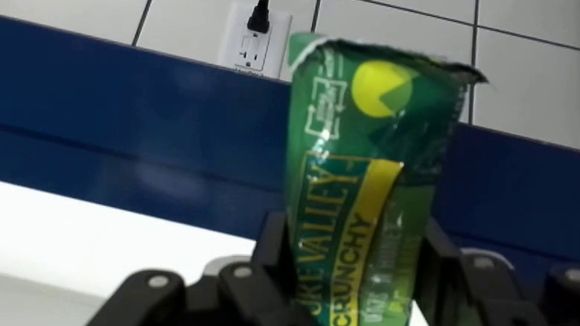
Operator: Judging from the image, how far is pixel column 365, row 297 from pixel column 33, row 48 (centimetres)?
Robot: It's about 17.3 cm.
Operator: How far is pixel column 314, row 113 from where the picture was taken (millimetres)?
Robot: 129 mm or so.
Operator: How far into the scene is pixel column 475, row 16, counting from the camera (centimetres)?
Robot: Its depth is about 74.0 cm.
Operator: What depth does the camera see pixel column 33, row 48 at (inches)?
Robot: Maybe 8.8 in.
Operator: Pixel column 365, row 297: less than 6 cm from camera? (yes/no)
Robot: No
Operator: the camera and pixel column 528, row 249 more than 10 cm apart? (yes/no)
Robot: Yes
